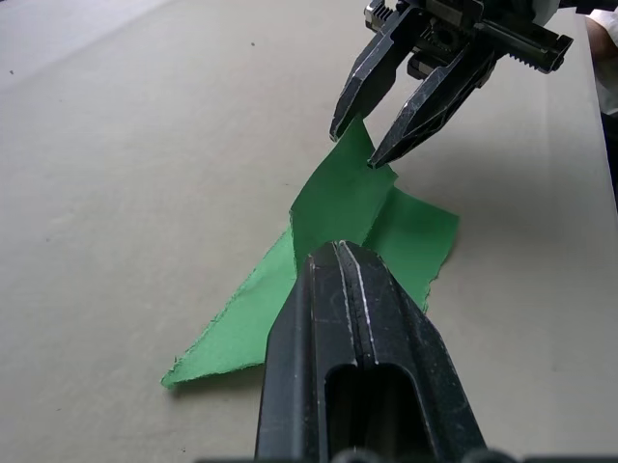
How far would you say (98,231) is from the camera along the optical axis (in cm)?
15.8

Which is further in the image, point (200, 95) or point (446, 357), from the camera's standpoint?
point (200, 95)

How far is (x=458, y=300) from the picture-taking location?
18.2 cm

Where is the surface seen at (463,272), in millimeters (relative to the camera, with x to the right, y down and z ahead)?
(78, 21, 192)

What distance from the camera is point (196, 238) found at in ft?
0.552

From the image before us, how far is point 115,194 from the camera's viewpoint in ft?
0.560

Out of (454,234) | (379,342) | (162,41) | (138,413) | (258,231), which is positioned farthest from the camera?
(162,41)

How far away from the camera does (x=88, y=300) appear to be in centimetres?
14.1

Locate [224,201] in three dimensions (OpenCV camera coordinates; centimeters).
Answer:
(-4.0, -1.4, 18.3)

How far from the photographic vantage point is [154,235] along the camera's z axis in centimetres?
16.4

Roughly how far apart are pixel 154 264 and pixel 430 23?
17.1 centimetres

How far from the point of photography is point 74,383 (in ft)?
0.409

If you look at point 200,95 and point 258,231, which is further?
point 200,95

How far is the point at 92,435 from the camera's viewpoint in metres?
0.118

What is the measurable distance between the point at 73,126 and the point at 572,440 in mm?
264

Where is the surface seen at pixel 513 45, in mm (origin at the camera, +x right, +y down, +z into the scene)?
(87, -79, 160)

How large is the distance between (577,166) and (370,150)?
0.175m

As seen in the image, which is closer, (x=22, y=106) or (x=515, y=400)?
(x=515, y=400)

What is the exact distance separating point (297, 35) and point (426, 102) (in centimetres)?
15.1

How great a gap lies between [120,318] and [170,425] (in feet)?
0.141

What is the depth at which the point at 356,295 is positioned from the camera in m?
0.068

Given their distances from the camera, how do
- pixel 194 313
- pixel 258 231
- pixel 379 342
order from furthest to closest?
pixel 258 231 → pixel 194 313 → pixel 379 342
